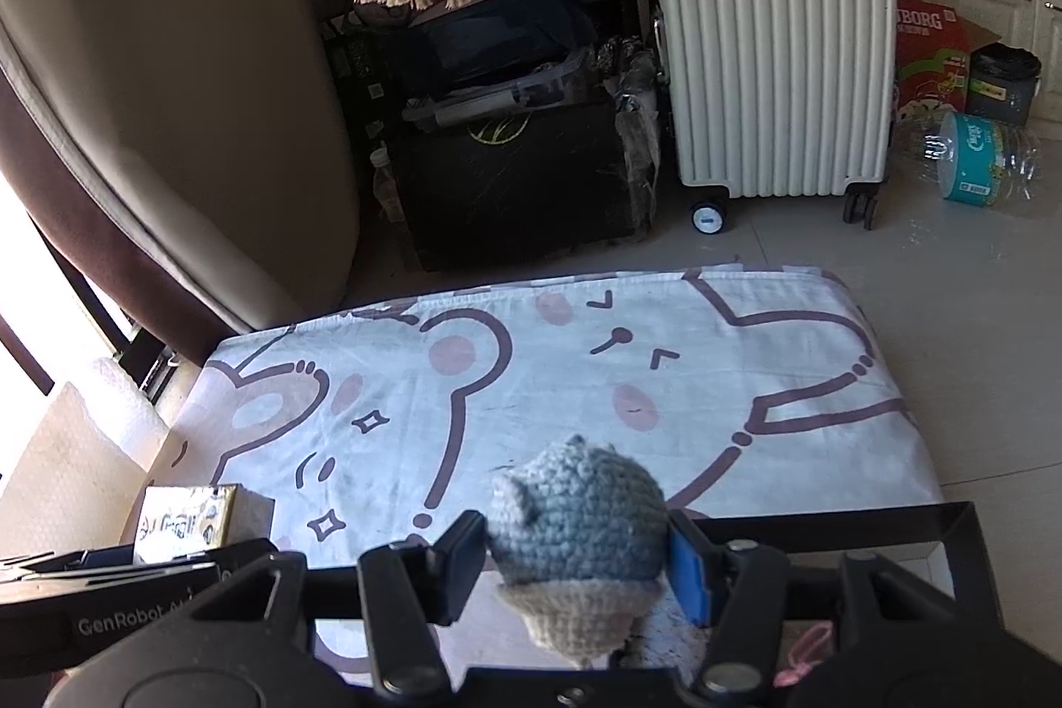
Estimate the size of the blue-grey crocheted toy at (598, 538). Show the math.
Actual size: about 4.5 cm
Edge pixels: (499, 595), (664, 501)
Size in pixels = sqrt((664 - 499)^2 + (595 - 501)^2) = 190 px
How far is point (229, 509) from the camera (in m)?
0.175
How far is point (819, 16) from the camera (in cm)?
56.6
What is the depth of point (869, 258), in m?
0.744
